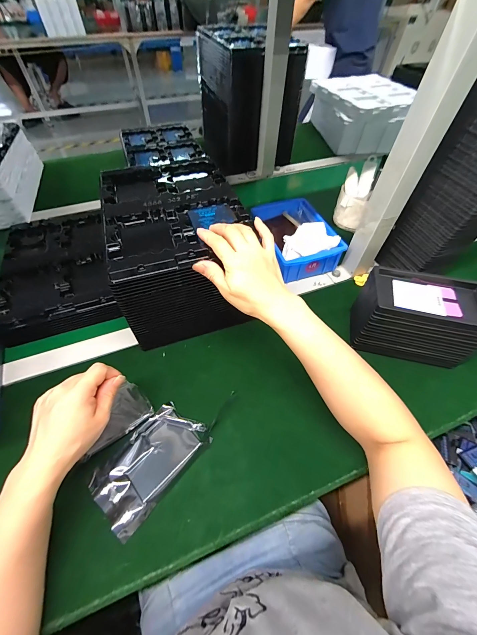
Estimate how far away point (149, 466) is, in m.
0.34
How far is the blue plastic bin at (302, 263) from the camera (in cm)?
58.5
